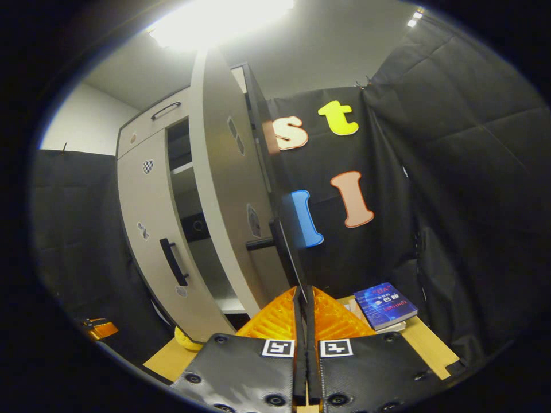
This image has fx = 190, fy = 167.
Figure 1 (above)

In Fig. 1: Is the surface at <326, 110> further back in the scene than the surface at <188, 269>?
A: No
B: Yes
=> B
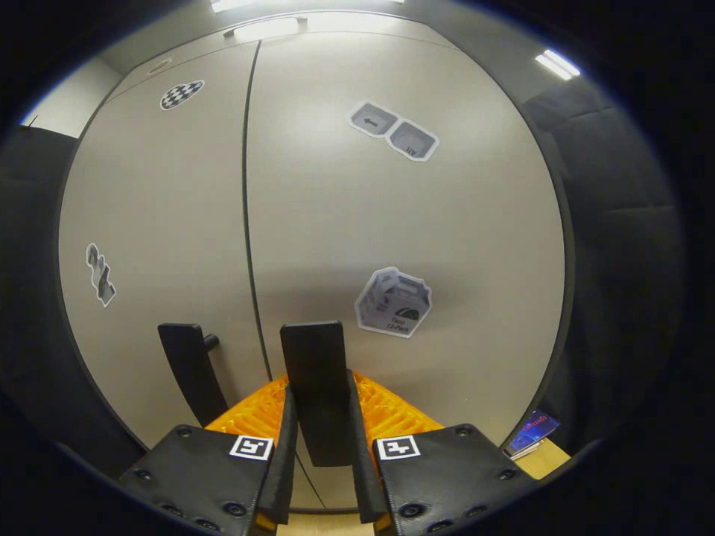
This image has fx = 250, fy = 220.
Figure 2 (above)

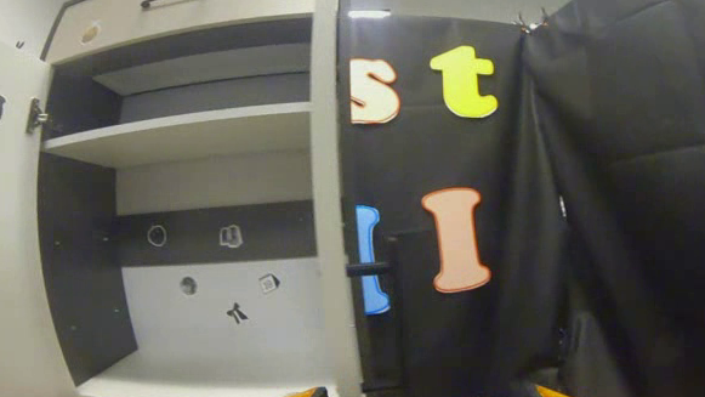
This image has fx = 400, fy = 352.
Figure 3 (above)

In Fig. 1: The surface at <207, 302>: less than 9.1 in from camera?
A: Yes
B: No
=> B
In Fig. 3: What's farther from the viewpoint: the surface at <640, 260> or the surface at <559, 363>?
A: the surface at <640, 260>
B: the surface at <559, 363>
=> B
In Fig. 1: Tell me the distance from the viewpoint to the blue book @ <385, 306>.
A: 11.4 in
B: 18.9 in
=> B
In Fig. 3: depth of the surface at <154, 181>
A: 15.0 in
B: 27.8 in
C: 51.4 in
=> B
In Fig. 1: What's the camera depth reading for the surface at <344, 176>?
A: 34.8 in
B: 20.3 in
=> A
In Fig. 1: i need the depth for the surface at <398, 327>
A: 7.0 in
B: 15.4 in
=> B
